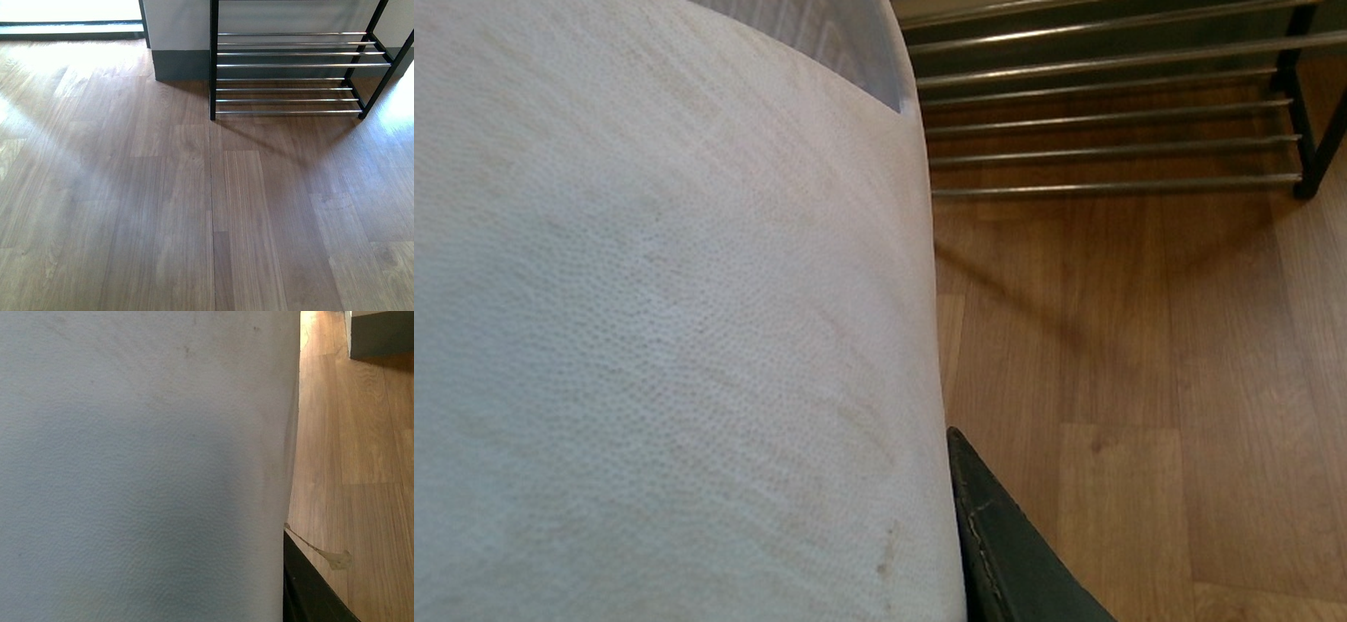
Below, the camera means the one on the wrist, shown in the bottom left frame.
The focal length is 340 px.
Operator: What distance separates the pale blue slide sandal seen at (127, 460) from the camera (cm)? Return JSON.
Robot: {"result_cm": 6.1}
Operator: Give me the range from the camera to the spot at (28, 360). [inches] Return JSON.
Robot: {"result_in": 2.6}
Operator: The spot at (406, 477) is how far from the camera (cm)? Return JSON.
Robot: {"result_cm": 55.8}
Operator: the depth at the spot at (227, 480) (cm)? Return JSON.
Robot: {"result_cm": 6.3}
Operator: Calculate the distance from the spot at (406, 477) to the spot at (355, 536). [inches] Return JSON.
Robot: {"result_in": 5.7}
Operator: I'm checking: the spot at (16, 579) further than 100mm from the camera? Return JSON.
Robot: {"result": false}
